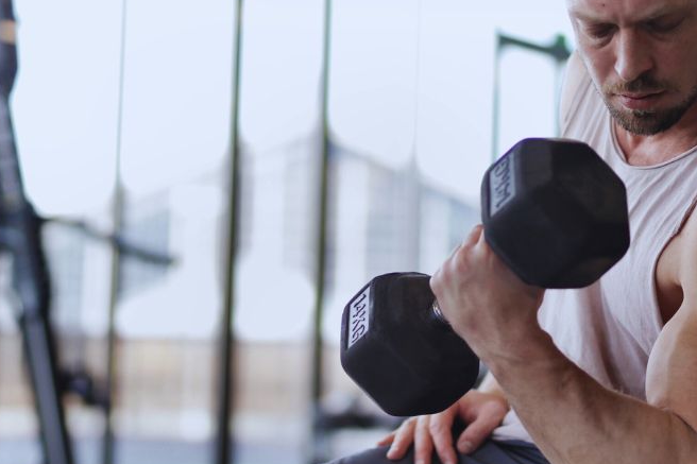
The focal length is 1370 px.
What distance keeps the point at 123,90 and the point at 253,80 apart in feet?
2.43

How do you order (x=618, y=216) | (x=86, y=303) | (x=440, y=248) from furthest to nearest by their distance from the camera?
(x=440, y=248), (x=86, y=303), (x=618, y=216)

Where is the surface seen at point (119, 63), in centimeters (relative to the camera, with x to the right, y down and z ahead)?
(-95, -70, 562)

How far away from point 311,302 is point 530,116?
1.61 m

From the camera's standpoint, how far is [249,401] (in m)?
6.44

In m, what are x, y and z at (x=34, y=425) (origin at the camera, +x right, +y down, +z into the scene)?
(-1.00, 0.62, 4.36)

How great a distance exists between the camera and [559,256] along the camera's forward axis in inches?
44.7

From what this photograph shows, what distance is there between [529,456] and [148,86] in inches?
171

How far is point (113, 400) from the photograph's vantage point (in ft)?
18.9

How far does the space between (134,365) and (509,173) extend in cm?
503

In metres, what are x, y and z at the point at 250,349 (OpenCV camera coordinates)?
(-0.46, 0.55, 6.39)

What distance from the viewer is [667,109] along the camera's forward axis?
143cm

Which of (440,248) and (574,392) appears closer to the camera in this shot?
(574,392)

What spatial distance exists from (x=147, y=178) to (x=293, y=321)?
120 cm

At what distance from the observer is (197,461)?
23.9 feet

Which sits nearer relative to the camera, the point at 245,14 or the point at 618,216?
the point at 618,216

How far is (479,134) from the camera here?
281 inches

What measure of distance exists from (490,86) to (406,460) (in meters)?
5.61

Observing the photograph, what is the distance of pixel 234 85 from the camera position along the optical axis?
19.9ft

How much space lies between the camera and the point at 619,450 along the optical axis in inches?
48.3

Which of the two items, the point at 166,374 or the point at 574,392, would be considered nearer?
the point at 574,392

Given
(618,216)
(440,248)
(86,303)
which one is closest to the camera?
(618,216)

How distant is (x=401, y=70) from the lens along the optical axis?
6.81m
